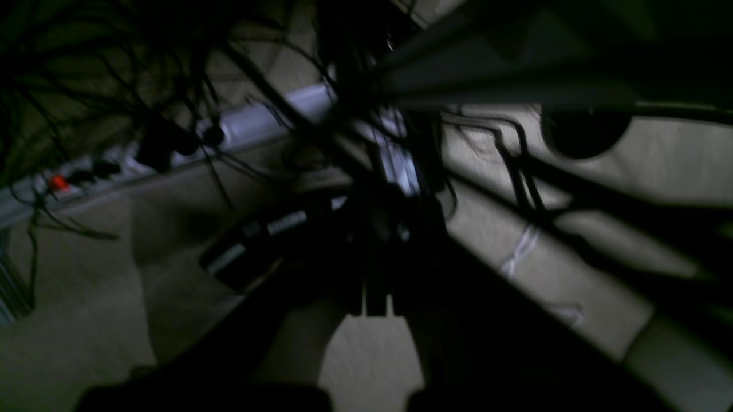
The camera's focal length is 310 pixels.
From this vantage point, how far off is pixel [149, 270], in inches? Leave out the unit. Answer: 22.8
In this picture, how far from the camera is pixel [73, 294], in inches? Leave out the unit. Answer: 22.3
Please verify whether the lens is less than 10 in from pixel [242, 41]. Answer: nope
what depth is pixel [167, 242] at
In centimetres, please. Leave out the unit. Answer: 56.7
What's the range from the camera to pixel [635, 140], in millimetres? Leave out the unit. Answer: 683
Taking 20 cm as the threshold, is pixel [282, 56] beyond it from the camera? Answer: yep
